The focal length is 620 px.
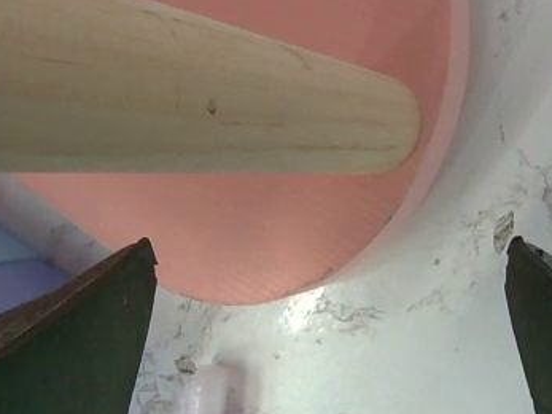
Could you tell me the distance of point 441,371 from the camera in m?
0.209

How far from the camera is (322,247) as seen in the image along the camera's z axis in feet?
0.641

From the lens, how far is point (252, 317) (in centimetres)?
25.5

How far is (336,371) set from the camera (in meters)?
0.233

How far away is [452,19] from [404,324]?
104mm

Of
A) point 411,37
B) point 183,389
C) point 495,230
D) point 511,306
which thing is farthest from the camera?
point 183,389

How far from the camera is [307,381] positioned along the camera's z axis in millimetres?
241

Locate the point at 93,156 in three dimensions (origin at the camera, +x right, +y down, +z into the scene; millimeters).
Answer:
(-28, -8, 99)

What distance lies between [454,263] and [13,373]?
0.488 ft

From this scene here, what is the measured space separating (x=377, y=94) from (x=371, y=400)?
12.1 cm

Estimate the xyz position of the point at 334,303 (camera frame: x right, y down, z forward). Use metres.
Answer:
(0.022, 0.036, 0.232)

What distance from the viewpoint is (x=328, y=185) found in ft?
0.626

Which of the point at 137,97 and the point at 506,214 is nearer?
the point at 137,97

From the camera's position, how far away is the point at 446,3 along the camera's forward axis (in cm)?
16.9

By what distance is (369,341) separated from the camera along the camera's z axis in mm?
224

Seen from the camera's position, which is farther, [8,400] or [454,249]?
[454,249]

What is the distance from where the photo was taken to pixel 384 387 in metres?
0.222

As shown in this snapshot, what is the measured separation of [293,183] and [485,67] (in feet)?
0.239

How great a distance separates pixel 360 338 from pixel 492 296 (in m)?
0.052

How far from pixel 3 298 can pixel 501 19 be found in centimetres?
22.8

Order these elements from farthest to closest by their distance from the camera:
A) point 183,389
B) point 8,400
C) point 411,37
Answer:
point 183,389 → point 411,37 → point 8,400

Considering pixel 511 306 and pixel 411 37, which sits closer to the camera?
pixel 511 306

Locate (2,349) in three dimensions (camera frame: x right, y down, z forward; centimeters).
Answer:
(-3.8, 2.0, 9.1)
